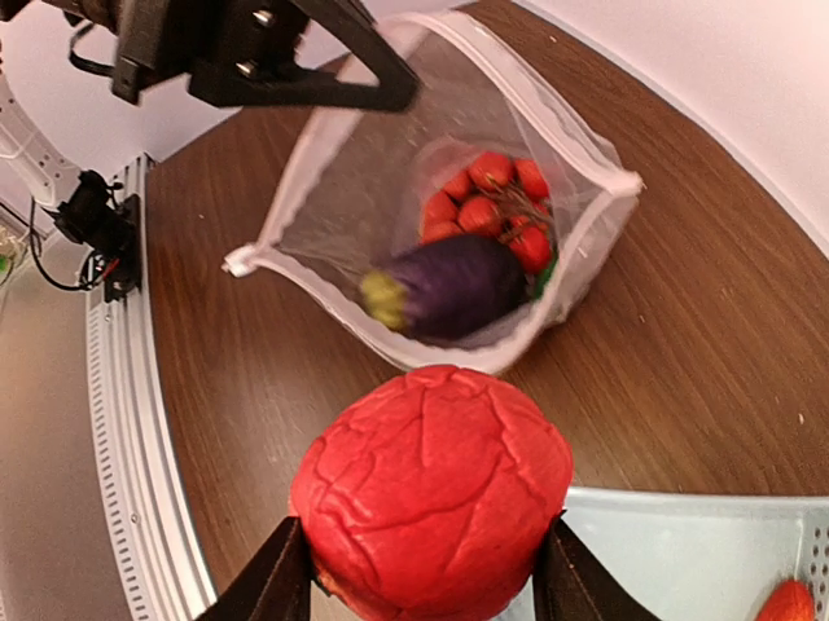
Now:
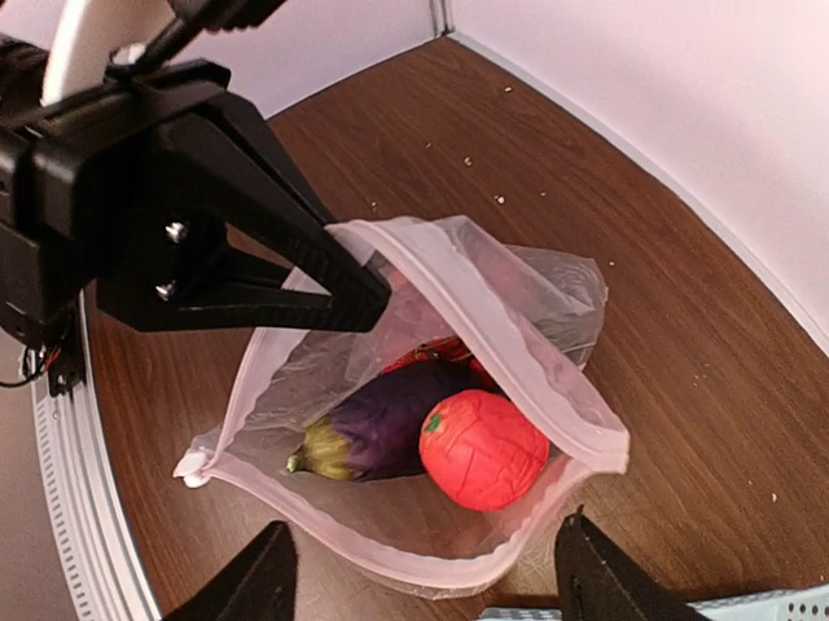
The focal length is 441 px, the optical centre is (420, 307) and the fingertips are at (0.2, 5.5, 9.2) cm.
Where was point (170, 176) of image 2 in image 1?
out of view
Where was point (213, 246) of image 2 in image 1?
[285, 58]
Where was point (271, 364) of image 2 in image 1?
[320, 157]
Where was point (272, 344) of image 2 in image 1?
[322, 139]
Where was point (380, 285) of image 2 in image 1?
[413, 73]
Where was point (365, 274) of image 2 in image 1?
[403, 62]
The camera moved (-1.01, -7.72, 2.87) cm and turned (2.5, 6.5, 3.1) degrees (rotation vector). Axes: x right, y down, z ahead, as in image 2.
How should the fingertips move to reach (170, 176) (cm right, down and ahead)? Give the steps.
In image 1: out of view, so can't triangulate
Estimated depth ≈ 8.8 cm
Right of the camera ≈ -5.8 cm
Down from the camera ≈ -3.0 cm
From the fingertips = (right, down, depth) − fingertips = (-5.8, -3.0, 8.8) − (0.2, 5.5, 9.2) = (-6.0, -8.5, -0.4) cm
If I closed now, would that point be between the fingertips? no
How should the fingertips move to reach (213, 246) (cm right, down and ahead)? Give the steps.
In image 1: (285, 58)
Lens distortion: too large to triangulate
Estimated depth ≈ 13.0 cm
Right of the camera ≈ -6.7 cm
Down from the camera ≈ -2.0 cm
From the fingertips = (right, down, depth) − fingertips = (-6.7, -2.0, 13.0) − (0.2, 5.5, 9.2) = (-6.9, -7.5, 3.8) cm
If I closed now, would that point be between the fingertips? no
